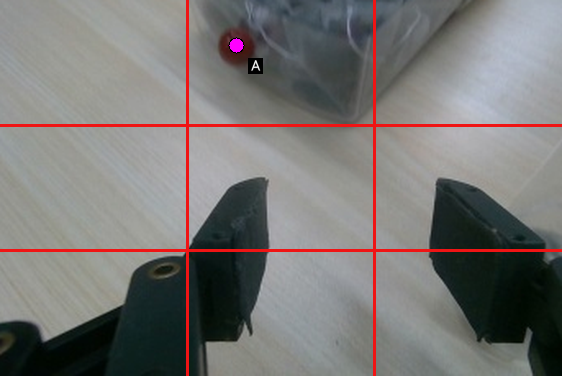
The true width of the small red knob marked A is 1.7 cm.
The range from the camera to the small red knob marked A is 16.5 cm.
